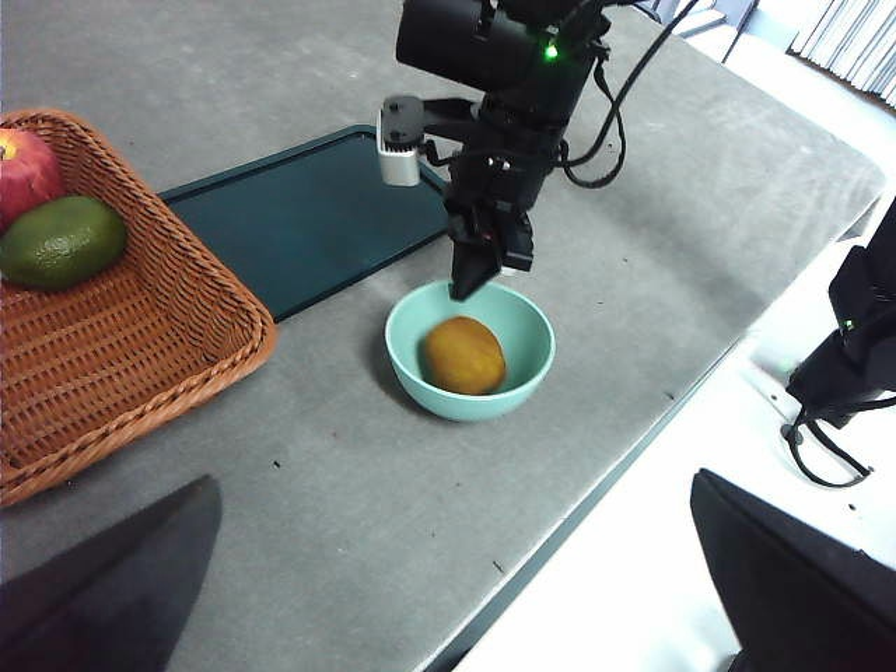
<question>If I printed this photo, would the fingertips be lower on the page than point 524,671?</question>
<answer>no</answer>
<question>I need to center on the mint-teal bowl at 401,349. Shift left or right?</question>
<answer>left</answer>
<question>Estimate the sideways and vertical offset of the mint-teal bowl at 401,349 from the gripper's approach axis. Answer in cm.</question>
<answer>4.3 cm to the left and 9.9 cm down</answer>
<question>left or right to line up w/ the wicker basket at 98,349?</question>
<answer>left</answer>
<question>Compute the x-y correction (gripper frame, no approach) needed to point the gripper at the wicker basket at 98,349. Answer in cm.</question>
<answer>24.3 cm to the left and 8.7 cm down</answer>
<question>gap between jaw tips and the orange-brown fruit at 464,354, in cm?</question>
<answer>about 33.4 cm</answer>
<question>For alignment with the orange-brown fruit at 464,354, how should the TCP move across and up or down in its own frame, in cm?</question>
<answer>0.2 cm to the right and 10.1 cm down</answer>
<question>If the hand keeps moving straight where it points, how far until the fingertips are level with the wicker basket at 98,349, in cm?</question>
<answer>about 29.5 cm</answer>
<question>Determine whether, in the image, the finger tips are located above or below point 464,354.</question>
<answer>below</answer>
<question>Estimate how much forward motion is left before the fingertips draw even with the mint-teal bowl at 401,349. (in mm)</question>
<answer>about 324 mm</answer>
